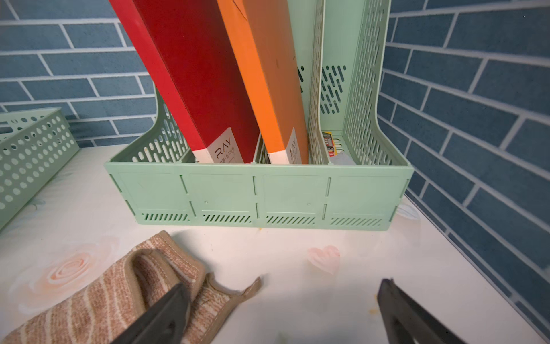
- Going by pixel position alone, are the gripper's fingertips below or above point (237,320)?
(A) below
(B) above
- B
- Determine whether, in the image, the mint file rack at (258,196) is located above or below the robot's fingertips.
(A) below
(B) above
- B
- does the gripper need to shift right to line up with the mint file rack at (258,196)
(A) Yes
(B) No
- B
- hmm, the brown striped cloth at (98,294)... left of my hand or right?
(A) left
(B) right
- A
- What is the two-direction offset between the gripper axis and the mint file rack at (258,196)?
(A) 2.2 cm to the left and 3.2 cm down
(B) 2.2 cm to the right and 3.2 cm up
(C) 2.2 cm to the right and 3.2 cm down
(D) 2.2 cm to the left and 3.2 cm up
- A
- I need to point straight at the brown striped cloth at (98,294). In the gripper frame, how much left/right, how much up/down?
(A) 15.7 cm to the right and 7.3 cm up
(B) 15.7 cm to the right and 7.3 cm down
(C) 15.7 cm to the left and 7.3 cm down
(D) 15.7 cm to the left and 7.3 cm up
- C
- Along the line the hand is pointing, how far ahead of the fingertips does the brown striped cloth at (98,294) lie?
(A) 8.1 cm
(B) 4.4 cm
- B
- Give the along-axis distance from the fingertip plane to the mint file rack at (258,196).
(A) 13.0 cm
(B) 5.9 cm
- A
